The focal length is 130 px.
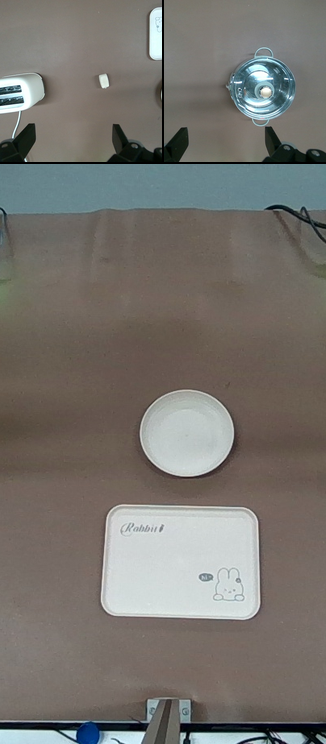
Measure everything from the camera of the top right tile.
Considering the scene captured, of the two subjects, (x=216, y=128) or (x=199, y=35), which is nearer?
(x=199, y=35)

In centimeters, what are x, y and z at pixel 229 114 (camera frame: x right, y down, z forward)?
(-7.7, 16.7, 64.3)

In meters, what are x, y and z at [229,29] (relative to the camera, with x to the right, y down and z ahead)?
(-0.074, -0.237, 0.592)

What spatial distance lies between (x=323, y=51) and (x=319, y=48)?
0.072 feet

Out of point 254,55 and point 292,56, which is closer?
point 254,55

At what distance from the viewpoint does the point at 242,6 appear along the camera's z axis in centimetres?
58.4

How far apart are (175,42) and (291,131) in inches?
28.10

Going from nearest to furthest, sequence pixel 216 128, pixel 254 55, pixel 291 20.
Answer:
pixel 254 55 < pixel 291 20 < pixel 216 128

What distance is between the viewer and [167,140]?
642 mm

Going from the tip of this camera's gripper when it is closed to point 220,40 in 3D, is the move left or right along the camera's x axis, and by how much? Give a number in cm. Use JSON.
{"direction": "left", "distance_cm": 8.9}

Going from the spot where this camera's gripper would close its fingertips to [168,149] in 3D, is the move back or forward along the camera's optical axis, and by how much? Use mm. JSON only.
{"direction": "back", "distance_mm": 55}

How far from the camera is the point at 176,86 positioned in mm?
611

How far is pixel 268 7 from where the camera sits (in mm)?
591

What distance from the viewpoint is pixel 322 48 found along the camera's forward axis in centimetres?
62.6

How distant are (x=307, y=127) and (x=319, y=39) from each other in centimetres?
42.6

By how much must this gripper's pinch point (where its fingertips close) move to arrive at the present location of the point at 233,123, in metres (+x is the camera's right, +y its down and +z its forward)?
(-0.034, 0.153, 0.488)

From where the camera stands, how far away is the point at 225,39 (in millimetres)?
597

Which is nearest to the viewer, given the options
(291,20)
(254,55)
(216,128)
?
(254,55)

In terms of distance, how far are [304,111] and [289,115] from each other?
0.251 ft

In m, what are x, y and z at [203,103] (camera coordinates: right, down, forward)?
(-0.207, 0.112, 0.629)

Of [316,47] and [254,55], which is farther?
[316,47]

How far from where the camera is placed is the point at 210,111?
636 mm

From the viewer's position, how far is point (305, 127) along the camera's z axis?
67.2 centimetres

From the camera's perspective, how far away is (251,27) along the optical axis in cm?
59.7

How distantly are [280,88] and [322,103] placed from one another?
0.250 metres

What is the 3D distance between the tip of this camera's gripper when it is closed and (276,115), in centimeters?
39.3

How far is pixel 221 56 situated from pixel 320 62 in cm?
46.3
